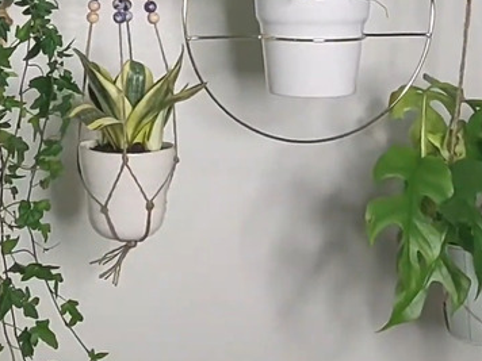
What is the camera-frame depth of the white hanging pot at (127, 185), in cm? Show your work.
Opposite edges: (129, 153), (129, 242)
Physical span parallel to the image plane ≈ 10.4 cm
Apparent span = 242 - 153 = 89 px
Focal length ≈ 1030 px
Distance = focal length × physical span / apparent span = 1030 × 10.4 / 89 = 120.4 cm
